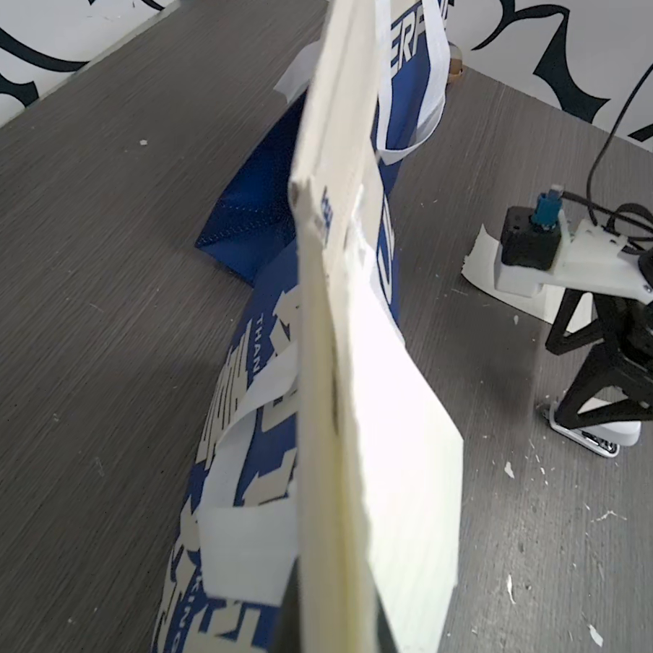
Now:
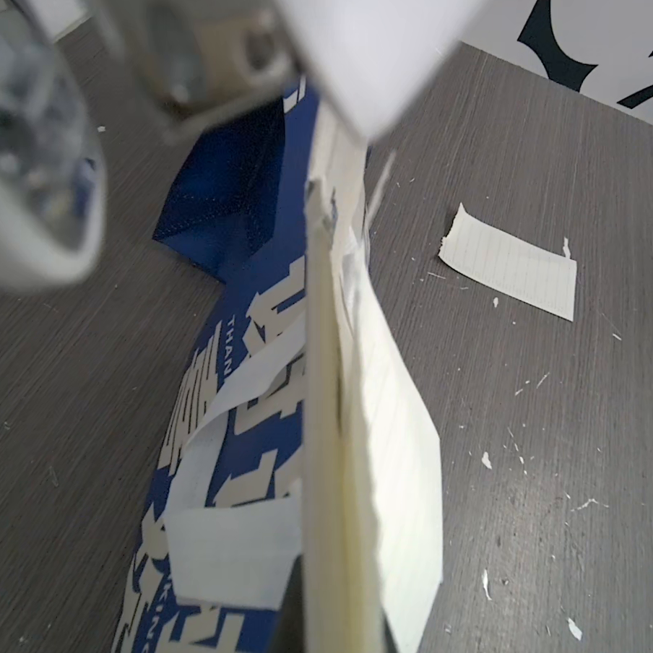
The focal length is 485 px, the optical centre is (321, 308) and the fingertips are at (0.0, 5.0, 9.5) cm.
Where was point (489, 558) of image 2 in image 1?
[512, 563]
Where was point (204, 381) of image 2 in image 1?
[235, 378]
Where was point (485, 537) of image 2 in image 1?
[508, 543]
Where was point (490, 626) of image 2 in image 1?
[515, 629]
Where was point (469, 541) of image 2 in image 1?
[493, 546]
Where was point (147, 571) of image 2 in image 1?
[183, 562]
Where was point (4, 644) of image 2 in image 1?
[53, 625]
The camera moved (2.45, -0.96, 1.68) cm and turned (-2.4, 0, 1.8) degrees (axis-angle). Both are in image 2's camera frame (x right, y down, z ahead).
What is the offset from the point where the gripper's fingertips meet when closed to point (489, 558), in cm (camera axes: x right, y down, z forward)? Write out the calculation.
Same point in image 1: (512, 563)
Lens distortion: small
With the camera's turn undone = (512, 563) rotated by (2.4, 0, -1.8) degrees = (516, 532)
Parallax in x = 516 − 489 = 27 px
Pixels from centre = 516 − 321 = 195 px
Depth = (focal length × move right − pixels from centre × move ahead) ÷ parallax = (485 × 2.45 − 195 × 1.68) ÷ 27 = (1188.25 − 327.6) ÷ 27 = 860.65 ÷ 27 = 31.9 cm
Right of the camera ≈ 11.0 cm
Down from the camera ≈ 15.4 cm
Offset = (right, down, depth) − fingertips = (11.0, 15.4, 31.9) − (0.0, 5.0, 9.5) = (11.0, 10.4, 22.4) cm
Between the fingers? no
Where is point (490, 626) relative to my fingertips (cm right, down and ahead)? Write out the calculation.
Same point in image 1: (515, 629)
Lens distortion: small
With the camera's turn undone = (515, 629) rotated by (2.4, 0, -1.8) degrees = (519, 595)
Parallax in y = 595 − 626 = -31 px
Pixels from centre = 595 − 308 = 287 px
Depth = (focal length × move down − pixels from centre × move ahead) ÷ parallax = (485 × (-0.96) − 287 × 1.68) ÷ (-31) = (-465.6 − 482.16) ÷ (-31) = -947.76 ÷ (-31) = 30.6 cm
Right of the camera ≈ 10.6 cm
Down from the camera ≈ 18.8 cm
Offset = (right, down, depth) − fingertips = (10.6, 18.8, 30.6) − (0.0, 5.0, 9.5) = (10.6, 13.8, 21.1) cm
Between the fingers? no
